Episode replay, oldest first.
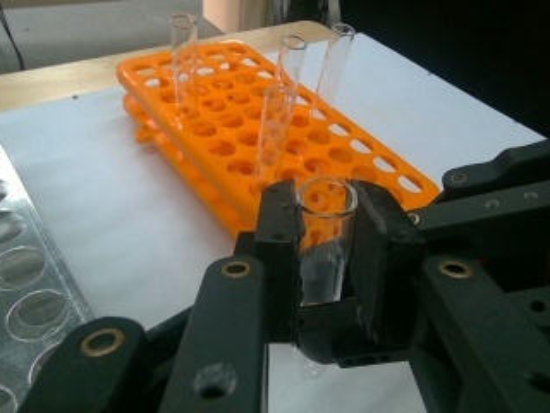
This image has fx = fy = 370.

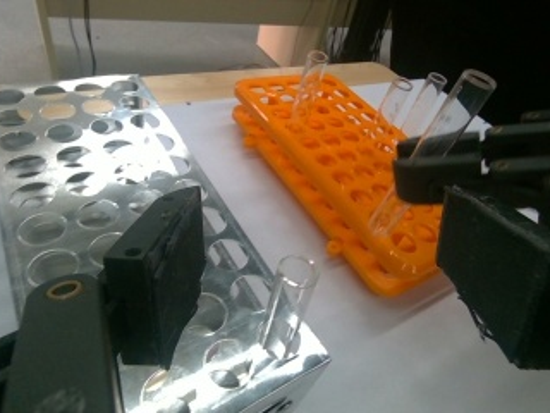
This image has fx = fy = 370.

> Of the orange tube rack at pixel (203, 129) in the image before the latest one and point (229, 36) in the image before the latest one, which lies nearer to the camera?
The orange tube rack at pixel (203, 129) in the image before the latest one is in front.
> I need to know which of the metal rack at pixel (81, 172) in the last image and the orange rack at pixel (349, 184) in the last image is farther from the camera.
The orange rack is the more distant one.
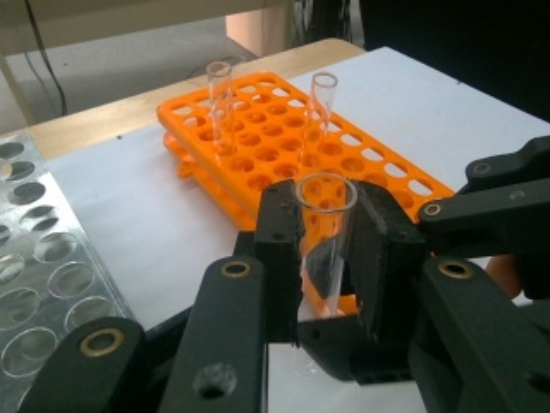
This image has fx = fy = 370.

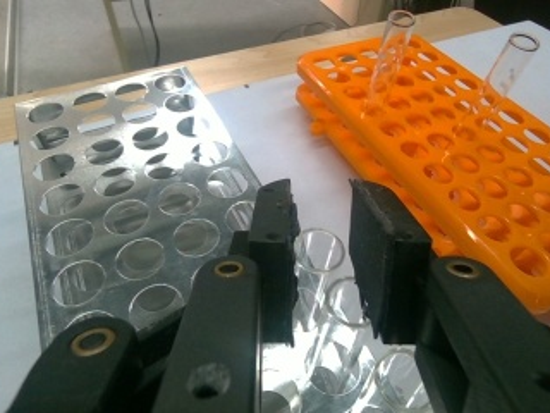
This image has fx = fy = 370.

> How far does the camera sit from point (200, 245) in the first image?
That's 247 mm.
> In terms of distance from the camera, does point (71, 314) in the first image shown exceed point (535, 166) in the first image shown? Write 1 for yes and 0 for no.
1
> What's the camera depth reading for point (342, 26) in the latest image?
The depth is 1947 mm.
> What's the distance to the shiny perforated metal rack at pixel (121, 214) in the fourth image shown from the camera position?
I'd estimate 163 mm.
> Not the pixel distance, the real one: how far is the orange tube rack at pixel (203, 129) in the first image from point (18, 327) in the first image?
It's about 166 mm.
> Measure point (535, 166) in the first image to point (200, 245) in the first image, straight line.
Looks like 191 mm.
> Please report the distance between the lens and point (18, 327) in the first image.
It's 125 mm away.
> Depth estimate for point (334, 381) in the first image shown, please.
Point (334, 381) in the first image shown sits about 199 mm away.
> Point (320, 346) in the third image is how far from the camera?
Point (320, 346) in the third image sits about 93 mm away.
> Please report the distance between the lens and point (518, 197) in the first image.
105 mm from the camera.
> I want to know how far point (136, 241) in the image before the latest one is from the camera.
Around 275 mm.
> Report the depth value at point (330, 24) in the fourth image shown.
Looks like 1968 mm.
